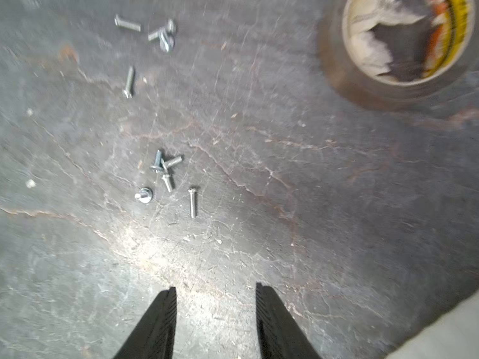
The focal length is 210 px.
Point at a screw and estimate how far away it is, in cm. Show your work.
Location: (128, 94)
Opposite edges: (127, 98), (130, 66)
Apparent span = sqrt((130 - 127)**2 + (98 - 66)**2) = 32 px
Actual span ~ 2.5 cm
Depth = focal length * actual span / apparent span = 210 * 2.5 / 32 = 16.4 cm
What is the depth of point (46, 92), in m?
0.19
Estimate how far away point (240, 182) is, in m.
0.17
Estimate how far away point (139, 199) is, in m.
0.18
